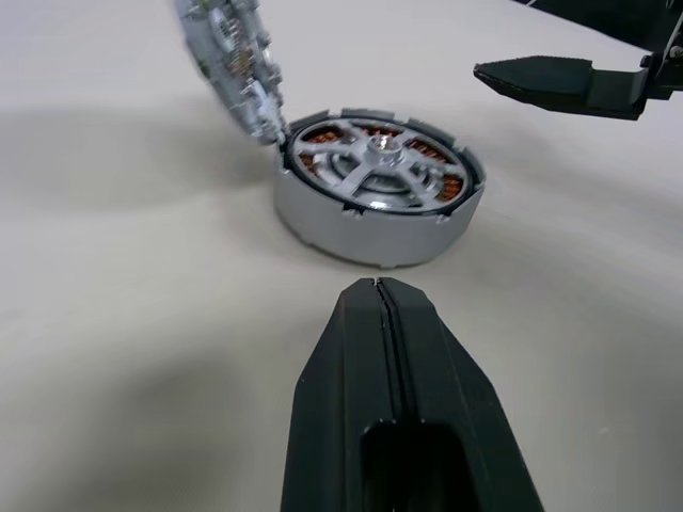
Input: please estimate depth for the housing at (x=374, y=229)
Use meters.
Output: ~0.167 m
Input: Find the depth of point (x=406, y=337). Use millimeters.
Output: ~68 mm
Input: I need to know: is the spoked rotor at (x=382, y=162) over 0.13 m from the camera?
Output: yes
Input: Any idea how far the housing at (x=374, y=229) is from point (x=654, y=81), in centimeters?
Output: ~14.8 cm
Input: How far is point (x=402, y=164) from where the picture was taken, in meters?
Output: ~0.189 m
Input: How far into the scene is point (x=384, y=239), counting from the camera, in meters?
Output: ~0.169 m
